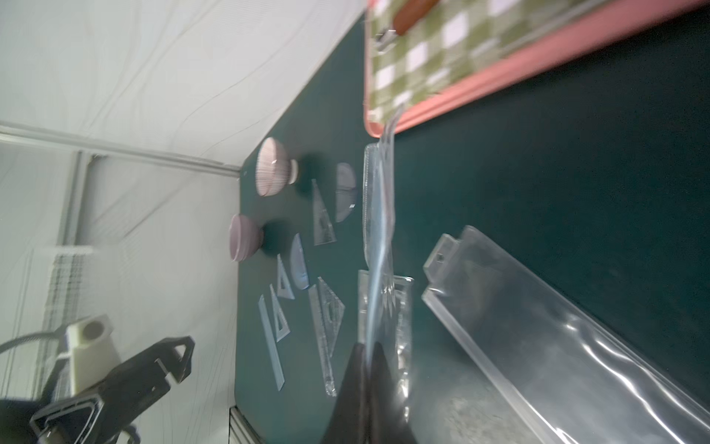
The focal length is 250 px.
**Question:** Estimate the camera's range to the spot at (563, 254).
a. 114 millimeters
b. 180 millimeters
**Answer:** b

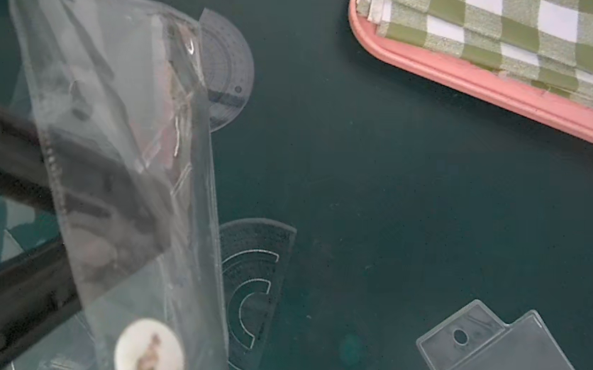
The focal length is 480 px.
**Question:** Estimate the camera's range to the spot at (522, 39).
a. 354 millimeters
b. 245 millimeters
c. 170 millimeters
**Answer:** a

